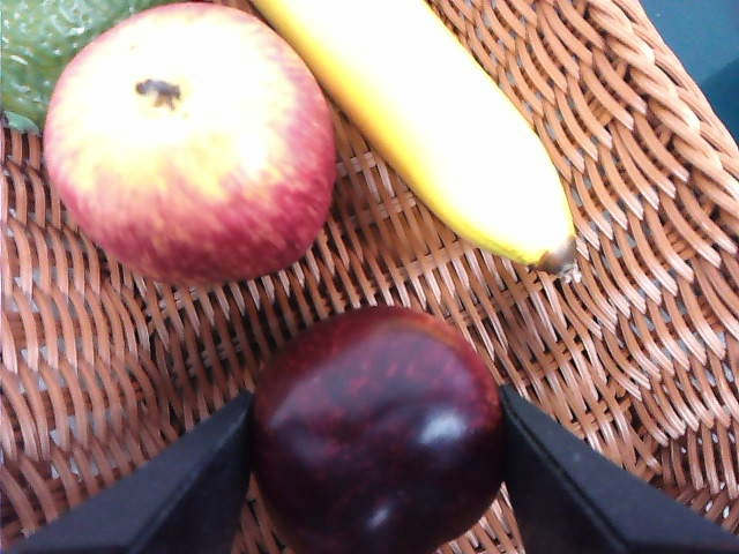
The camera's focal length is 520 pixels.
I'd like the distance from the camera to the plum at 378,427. 9.5cm
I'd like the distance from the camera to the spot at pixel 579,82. 14.8cm
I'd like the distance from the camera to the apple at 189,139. 11.4cm
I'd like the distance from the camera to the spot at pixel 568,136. 15.6cm
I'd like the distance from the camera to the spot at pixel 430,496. 9.4cm
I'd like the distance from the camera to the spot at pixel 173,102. 11.6cm
